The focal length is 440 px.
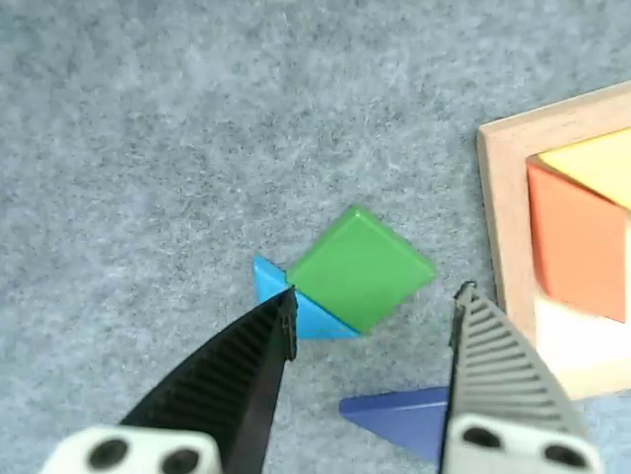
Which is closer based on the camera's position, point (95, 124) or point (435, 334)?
point (95, 124)

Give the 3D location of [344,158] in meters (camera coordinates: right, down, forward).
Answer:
(0.009, -0.024, 0.131)

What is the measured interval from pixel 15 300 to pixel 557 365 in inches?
8.03

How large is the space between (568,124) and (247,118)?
3.38 inches

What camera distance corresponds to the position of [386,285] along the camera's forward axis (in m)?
0.148

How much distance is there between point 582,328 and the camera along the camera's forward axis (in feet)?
0.551

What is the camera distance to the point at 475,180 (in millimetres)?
136

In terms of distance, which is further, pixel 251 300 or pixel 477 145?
pixel 251 300

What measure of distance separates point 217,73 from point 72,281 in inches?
3.54

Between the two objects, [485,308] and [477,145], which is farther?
[477,145]

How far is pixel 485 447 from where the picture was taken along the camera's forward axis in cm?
7.3

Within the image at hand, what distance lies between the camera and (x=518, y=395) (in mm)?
83

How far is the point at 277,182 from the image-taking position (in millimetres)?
135

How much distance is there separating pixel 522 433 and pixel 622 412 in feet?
0.558

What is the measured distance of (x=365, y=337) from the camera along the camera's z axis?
171 millimetres

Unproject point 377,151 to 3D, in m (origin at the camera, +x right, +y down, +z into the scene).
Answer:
(0.018, -0.025, 0.131)

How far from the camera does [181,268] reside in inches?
5.98

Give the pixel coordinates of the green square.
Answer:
(360, 265)
